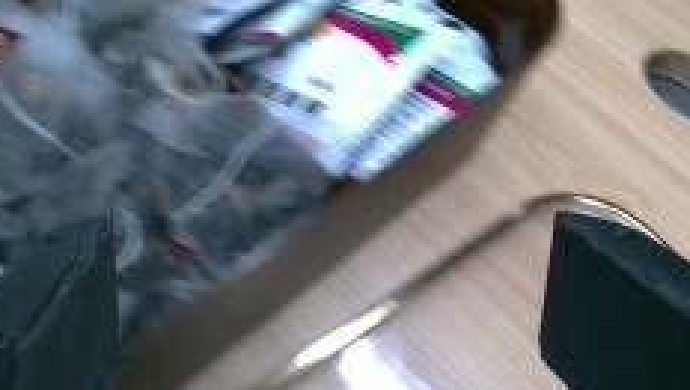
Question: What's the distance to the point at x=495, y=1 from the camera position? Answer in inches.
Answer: 10.4 inches

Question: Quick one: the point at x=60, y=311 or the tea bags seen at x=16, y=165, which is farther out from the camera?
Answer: The tea bags seen at x=16, y=165

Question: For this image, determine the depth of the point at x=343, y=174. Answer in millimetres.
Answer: 194 millimetres

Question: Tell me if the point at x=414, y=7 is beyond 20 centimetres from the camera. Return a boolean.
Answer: True

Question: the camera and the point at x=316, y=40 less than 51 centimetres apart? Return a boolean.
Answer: True

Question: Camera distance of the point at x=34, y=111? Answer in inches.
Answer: 6.3 inches

